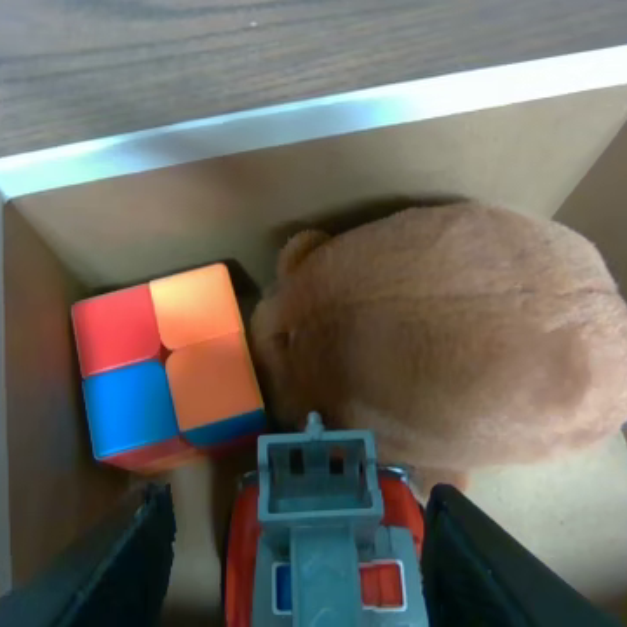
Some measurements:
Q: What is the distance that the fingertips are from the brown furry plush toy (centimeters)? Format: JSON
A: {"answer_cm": 6.1}
